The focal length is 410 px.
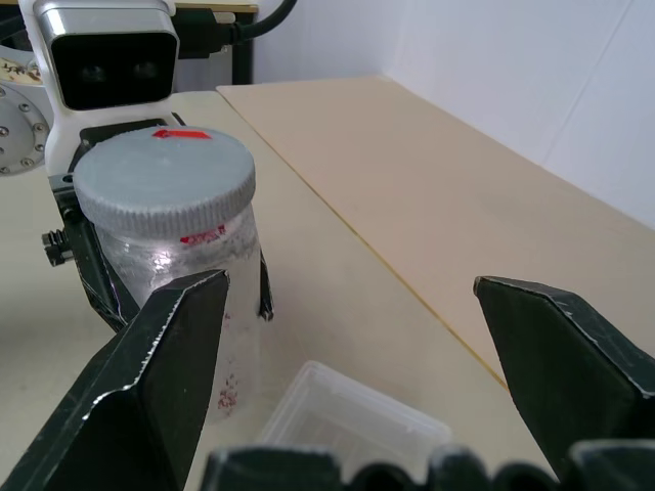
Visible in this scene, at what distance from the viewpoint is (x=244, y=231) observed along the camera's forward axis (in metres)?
0.132

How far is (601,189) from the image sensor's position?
0.600 m

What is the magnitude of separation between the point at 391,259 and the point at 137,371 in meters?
0.361

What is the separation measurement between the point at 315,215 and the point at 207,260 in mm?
327

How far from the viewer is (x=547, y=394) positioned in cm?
7.5

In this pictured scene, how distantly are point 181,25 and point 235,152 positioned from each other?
7.1 centimetres

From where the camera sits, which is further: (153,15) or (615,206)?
(615,206)

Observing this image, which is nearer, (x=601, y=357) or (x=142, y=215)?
(x=601, y=357)

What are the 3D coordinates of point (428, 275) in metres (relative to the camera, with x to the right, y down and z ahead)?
(0.105, 0.030, 0.398)

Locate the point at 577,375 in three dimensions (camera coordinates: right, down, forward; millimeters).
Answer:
(43, 22, 67)

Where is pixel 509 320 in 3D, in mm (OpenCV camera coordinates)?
(41, 17, 88)

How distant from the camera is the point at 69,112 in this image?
15.6 centimetres

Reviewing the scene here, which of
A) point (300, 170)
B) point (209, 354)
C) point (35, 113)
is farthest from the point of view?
point (300, 170)

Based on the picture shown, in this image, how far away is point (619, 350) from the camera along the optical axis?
0.063m

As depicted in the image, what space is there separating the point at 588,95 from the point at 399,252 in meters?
0.416

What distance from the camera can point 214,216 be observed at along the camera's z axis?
0.114 meters

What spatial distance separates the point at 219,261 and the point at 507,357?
8.5cm

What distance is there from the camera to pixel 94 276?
0.137 m

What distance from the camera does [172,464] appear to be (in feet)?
0.216

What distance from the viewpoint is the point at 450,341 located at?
339 mm

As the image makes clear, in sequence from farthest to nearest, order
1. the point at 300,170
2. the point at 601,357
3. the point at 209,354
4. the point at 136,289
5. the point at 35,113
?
the point at 300,170 > the point at 35,113 > the point at 136,289 > the point at 209,354 > the point at 601,357

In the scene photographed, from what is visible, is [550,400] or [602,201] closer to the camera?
[550,400]

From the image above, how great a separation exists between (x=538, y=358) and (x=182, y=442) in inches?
2.66
